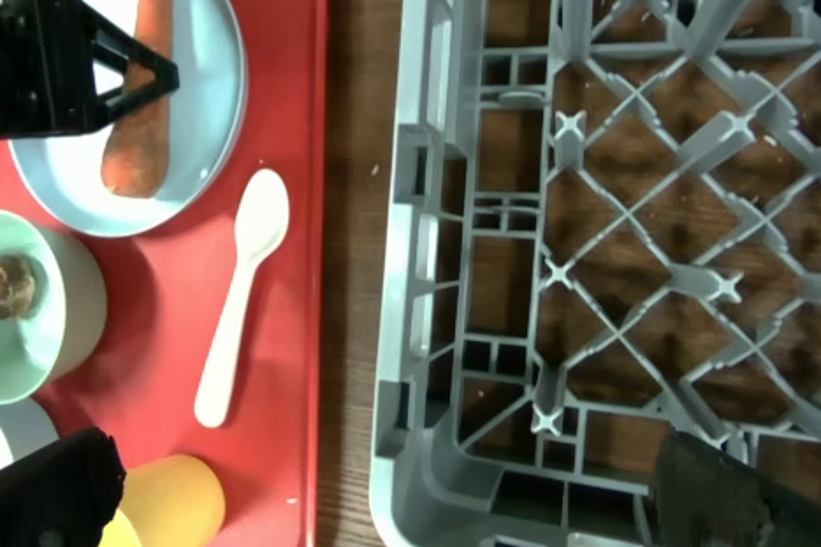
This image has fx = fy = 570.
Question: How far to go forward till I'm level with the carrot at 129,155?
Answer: Approximately 24.5 cm

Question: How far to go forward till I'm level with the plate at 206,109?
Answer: Approximately 28.0 cm

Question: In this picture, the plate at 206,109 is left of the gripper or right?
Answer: Left

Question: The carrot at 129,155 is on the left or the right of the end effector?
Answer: Left

